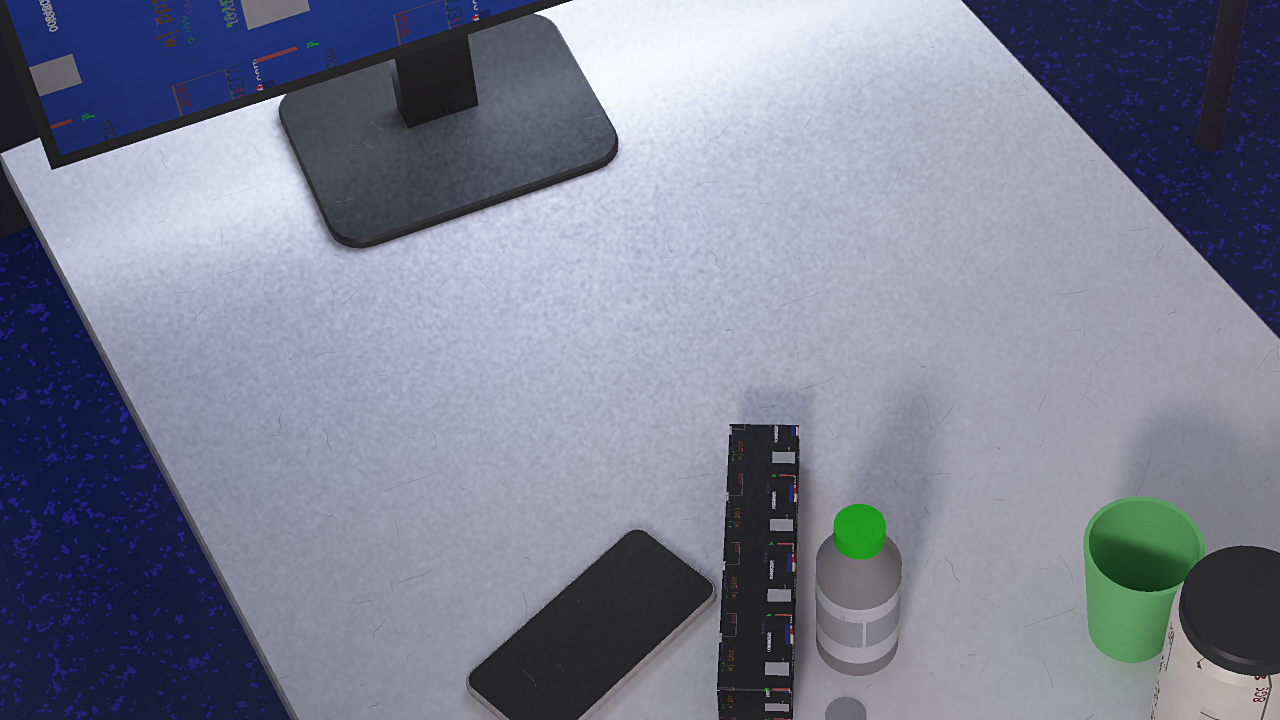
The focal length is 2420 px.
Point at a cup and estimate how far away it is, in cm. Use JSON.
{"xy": [1137, 561], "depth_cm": 147.1}
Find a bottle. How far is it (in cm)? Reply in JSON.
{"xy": [858, 593], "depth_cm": 140.5}
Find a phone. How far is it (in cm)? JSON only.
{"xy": [593, 633], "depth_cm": 149.5}
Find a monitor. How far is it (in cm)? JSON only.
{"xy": [342, 132], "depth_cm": 177.1}
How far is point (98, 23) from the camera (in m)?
1.575
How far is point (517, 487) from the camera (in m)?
1.577
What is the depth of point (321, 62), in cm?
167.5
